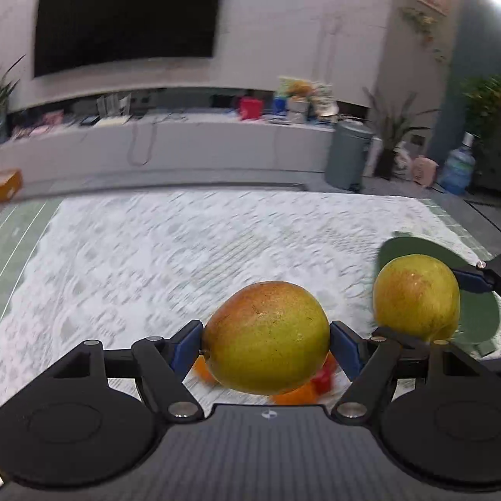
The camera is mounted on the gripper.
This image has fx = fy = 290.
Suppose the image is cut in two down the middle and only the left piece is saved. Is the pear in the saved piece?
no

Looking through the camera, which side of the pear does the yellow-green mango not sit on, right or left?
right

